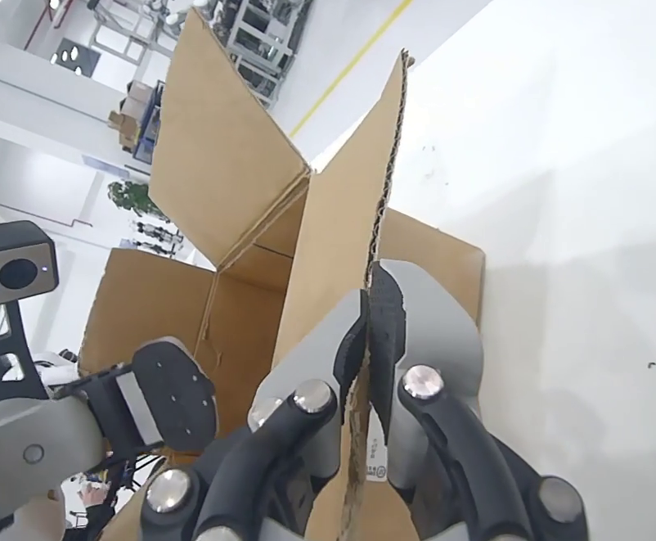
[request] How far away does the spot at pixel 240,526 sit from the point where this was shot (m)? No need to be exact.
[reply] 0.06 m.
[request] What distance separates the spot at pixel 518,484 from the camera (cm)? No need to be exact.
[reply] 7 cm.
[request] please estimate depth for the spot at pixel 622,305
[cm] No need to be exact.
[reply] 20 cm.
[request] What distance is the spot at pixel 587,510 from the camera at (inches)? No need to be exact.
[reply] 7 in.
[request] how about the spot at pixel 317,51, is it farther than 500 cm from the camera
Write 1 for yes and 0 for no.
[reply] 0
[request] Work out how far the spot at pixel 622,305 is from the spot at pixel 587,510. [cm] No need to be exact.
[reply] 11 cm.
